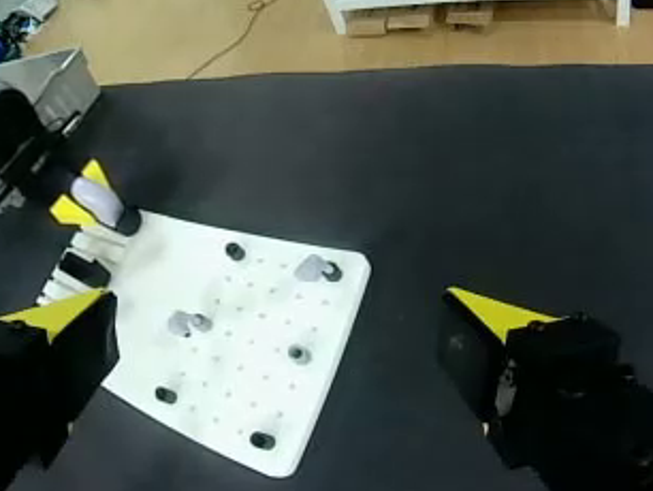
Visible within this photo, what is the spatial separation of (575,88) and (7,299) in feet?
1.958

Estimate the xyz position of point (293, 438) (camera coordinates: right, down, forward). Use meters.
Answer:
(-0.018, 0.120, 0.259)

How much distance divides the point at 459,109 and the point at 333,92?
0.125 meters

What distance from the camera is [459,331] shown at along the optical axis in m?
0.108

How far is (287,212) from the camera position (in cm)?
35.8

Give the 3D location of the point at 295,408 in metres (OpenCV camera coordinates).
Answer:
(-0.017, 0.103, 0.269)

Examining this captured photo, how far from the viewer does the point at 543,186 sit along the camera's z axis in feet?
0.963

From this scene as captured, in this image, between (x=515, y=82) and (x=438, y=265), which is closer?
(x=438, y=265)

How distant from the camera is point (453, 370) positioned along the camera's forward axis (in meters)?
0.112

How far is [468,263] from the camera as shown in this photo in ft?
0.945

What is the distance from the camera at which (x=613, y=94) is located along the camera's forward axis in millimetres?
303

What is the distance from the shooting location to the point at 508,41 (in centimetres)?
137.8

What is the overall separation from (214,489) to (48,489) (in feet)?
0.536

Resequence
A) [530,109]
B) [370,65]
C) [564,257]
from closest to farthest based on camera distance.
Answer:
[564,257] < [530,109] < [370,65]

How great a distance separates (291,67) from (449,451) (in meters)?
1.696

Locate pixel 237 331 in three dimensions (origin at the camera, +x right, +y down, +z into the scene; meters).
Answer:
(-0.060, 0.062, 0.309)

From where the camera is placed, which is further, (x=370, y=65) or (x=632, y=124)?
(x=370, y=65)

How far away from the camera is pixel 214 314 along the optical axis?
32.1 cm

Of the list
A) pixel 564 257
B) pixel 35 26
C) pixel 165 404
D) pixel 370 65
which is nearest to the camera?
pixel 564 257

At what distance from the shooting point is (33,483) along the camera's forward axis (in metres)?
0.293

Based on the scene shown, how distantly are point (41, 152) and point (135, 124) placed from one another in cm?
14.1

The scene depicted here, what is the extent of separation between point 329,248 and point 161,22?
2.630 meters

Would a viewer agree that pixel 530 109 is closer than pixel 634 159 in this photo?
No
